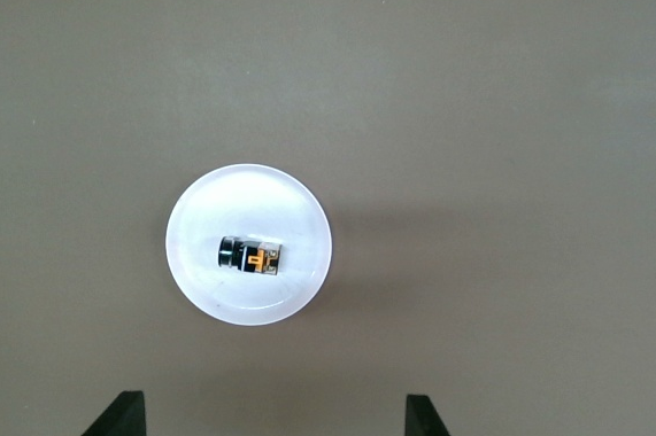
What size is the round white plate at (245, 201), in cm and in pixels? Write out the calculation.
True span ≈ 18.6 cm
Edges: (166, 244), (331, 244)
Span in pixels = 331 − 166 = 165 px
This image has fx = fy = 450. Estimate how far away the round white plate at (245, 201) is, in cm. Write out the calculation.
Distance = focal length × true span / span in pixels = 450 × 18.6 / 165 = 50.7 cm
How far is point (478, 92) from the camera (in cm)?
48.5
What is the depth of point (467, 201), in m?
0.51
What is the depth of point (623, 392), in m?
0.55
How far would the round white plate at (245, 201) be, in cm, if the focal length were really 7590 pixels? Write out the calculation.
Distance = focal length × true span / span in pixels = 7590 × 18.6 / 165 = 855.6 cm
